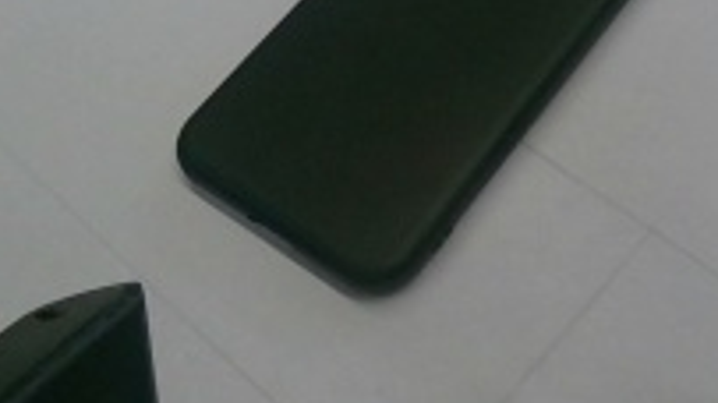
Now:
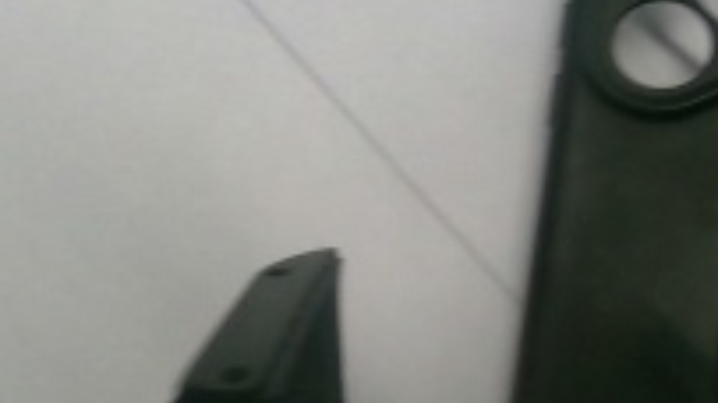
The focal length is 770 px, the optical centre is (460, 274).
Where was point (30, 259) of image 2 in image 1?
[59, 95]
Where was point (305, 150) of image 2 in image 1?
[249, 2]
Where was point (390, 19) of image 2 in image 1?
out of view
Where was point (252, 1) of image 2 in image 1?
out of view
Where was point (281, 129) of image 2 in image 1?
out of view
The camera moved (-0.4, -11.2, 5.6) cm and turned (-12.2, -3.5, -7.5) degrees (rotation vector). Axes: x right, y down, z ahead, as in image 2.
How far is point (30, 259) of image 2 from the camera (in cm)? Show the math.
Match in image 1: (59, 95)
Lens distortion: small
Without the rotation = (59, 95) rotated by (12.2, 3.5, 7.5) degrees = (126, -133)
Parallax in y = -133 - 259 = -392 px
Pixels from centre = -133 - 274 = -407 px
Depth = (focal length * move down - pixels from centre * move ahead) / parallax = (770 * (-11.2) - (-407) * 5.6) / (-392) = (-8624 - (-2279.2)) / (-392) = -6344.8 / (-392) = 16.2 cm
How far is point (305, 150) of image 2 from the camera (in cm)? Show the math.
Match in image 1: (249, 2)
Lens distortion: small
Without the rotation = (249, 2) rotated by (12.2, 3.5, 7.5) degrees = (331, -221)
Parallax in y = -221 - 150 = -371 px
Pixels from centre = -221 - 274 = -495 px
Depth = (focal length * move down - pixels from centre * move ahead) / parallax = (770 * (-11.2) - (-495) * 5.6) / (-371) = (-8624 - (-2772)) / (-371) = -5852 / (-371) = 15.8 cm
